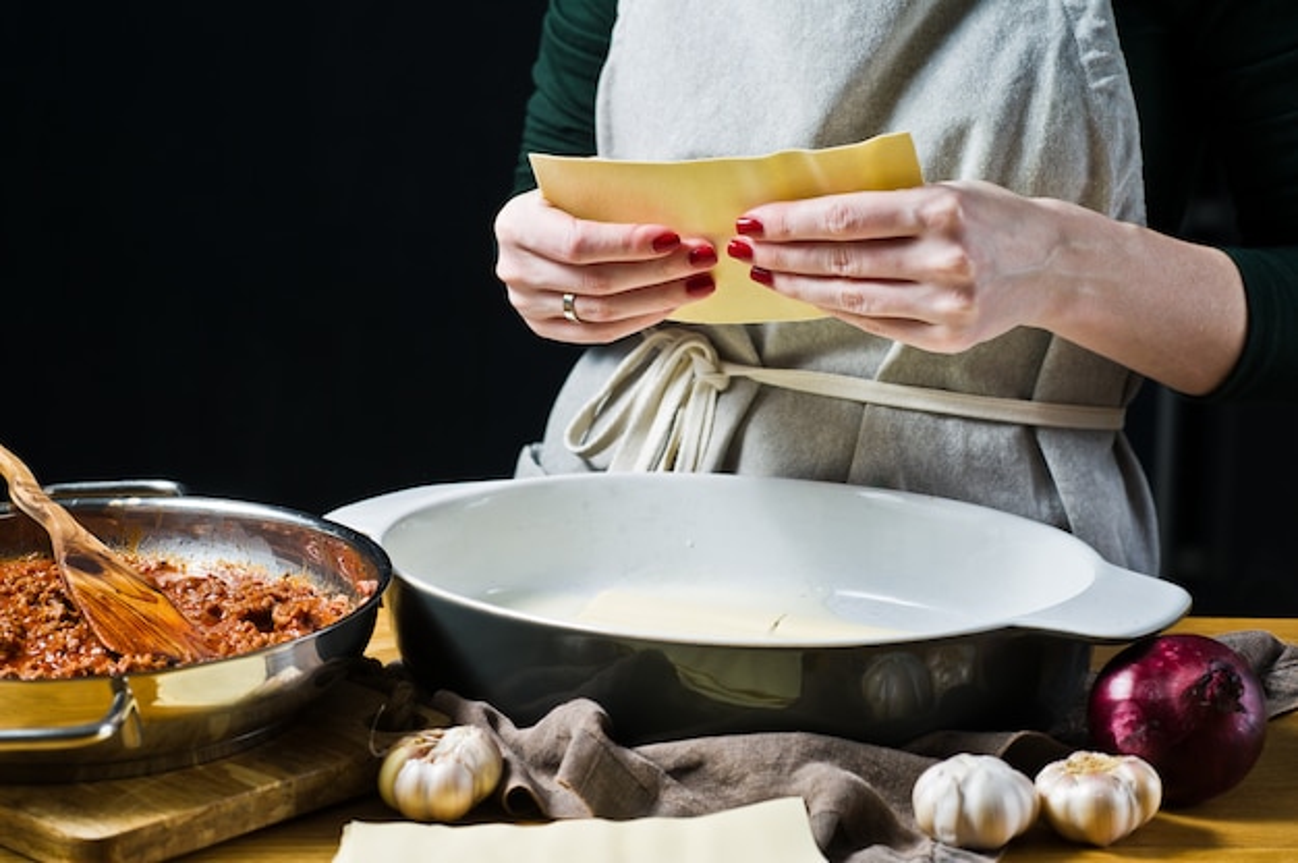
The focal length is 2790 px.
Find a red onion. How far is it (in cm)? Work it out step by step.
Position in the image: (1180, 712)
Edge pixels: (1102, 669), (1257, 756)
Span in the image = sqrt((1257 - 1102)**2 + (756 - 669)**2) = 178 px
Real span ~ 8.3 cm
Distance = focal length * real span / span in the image = 2790 * 8.3 / 178 = 130.1 cm
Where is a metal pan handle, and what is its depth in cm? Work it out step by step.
Position in the image: (117, 488)
Edge pixels: (46, 490), (185, 490)
Span in the image = 185 - 46 = 139 px
Real span ~ 7.4 cm
Distance = focal length * real span / span in the image = 2790 * 7.4 / 139 = 148.5 cm
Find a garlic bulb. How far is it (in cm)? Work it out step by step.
Position in the image: (440, 772)
Edge pixels: (380, 791), (500, 756)
Span in the image = sqrt((500 - 380)**2 + (791 - 756)**2) = 125 px
Real span ~ 5.6 cm
Distance = focal length * real span / span in the image = 2790 * 5.6 / 125 = 125.0 cm
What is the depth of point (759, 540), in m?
1.556
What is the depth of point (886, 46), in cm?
156.1
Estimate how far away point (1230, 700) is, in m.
1.292
